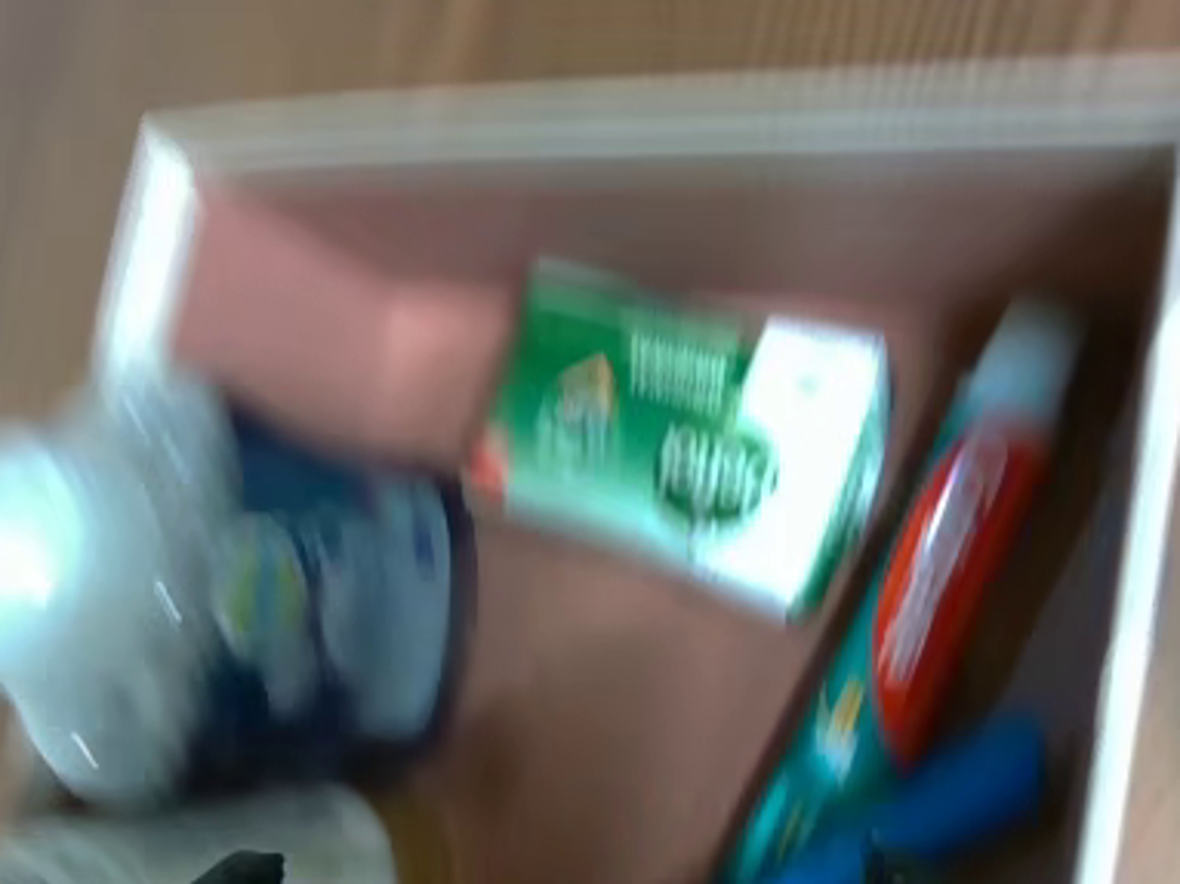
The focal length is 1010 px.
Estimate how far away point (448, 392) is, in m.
0.278
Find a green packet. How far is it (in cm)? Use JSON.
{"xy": [685, 435], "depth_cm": 21.7}
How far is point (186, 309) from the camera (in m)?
0.218
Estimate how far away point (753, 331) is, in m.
0.216
